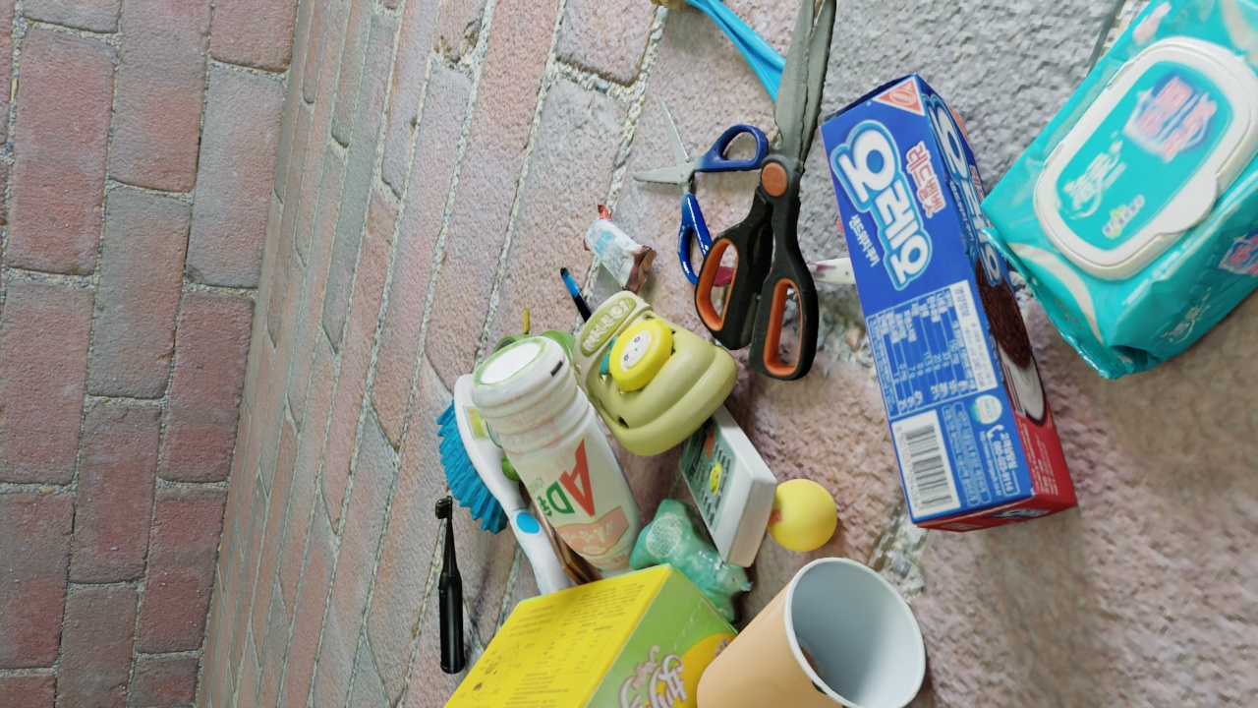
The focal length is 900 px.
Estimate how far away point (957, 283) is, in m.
0.389
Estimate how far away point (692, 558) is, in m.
0.572
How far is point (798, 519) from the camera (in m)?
0.486
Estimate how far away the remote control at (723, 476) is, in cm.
55.2
